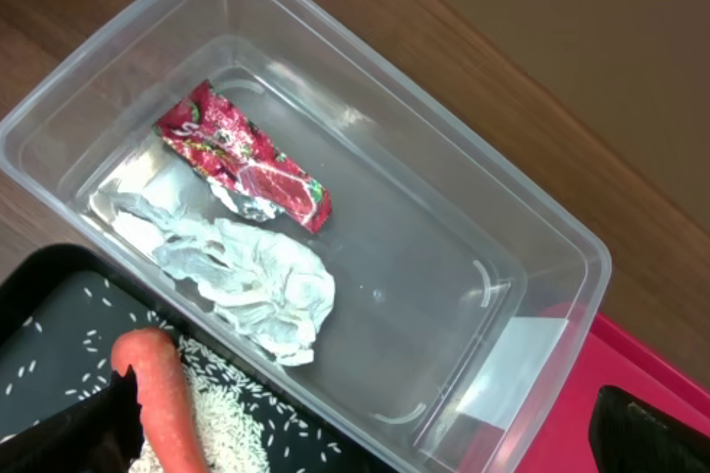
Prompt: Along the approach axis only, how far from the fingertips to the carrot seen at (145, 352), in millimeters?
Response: 154 millimeters

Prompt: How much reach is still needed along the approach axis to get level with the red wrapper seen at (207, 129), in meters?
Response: 0.275 meters

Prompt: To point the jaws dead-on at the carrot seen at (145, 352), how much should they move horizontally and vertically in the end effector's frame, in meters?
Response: left: 0.134 meters and down: 0.111 meters

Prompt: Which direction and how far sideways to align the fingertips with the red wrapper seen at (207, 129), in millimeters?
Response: left: 117 millimeters

